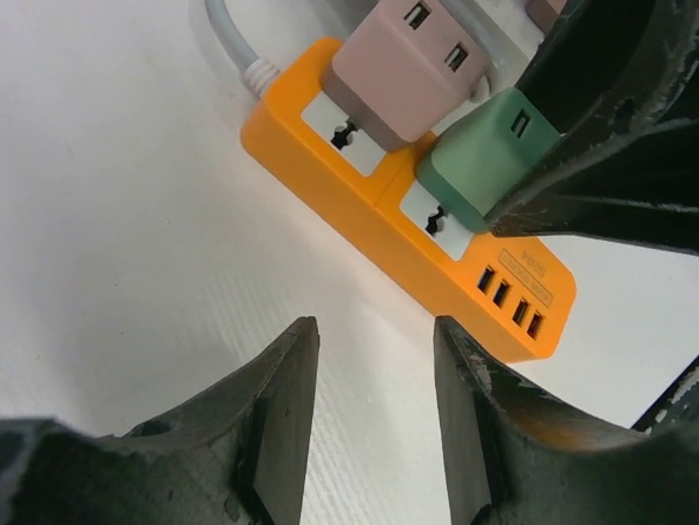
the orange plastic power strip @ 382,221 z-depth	18.9 centimeters
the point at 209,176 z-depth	19.4 centimeters
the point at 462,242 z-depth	20.0 centimeters
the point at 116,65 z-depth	18.8 centimeters
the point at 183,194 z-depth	18.9 centimeters
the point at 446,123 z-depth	22.0 centimeters
